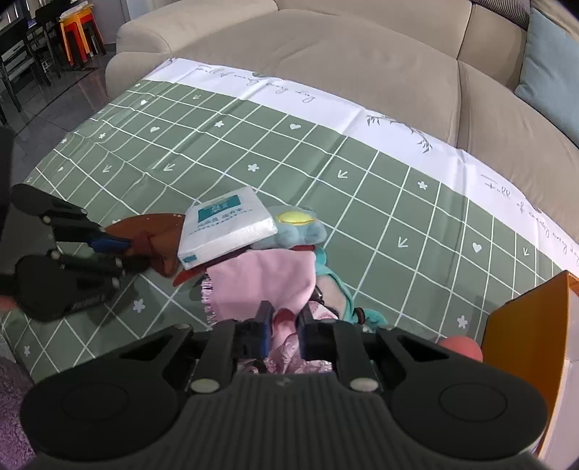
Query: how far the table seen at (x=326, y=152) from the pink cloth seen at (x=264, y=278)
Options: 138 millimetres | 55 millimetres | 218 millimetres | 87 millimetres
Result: 218 millimetres
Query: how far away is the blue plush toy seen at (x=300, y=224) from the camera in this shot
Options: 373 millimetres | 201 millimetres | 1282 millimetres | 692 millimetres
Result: 201 millimetres
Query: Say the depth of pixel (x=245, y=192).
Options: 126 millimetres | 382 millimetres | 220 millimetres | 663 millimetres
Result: 220 millimetres
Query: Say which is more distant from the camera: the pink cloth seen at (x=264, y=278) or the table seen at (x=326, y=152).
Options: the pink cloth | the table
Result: the table
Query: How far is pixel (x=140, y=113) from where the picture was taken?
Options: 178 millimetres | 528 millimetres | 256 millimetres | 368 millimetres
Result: 368 millimetres
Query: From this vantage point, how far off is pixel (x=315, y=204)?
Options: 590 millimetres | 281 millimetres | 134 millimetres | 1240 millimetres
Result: 281 millimetres
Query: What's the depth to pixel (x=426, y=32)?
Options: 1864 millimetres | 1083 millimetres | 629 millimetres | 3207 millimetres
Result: 629 millimetres
